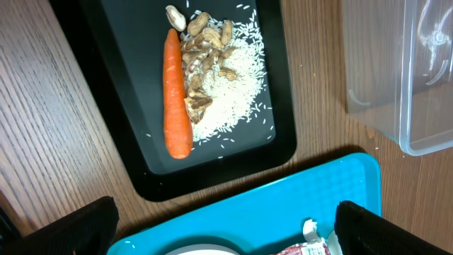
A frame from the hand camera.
What's the straight-line gap from fingertip to the black tray at 115,29? Reply in plain English.

Distance from the claw tips to the black tray at 115,29 is estimated at 214mm.

From where the fingers are now, what move reaches the teal tray at 250,223? Give all three directions. Reply in plain English.

I can touch the teal tray at 250,223 with my fingertips by moving 35mm to the right, 208mm down and 176mm forward.

Is the closest approach of the TCP's axis to the carrot at 177,122 within 40mm?

No

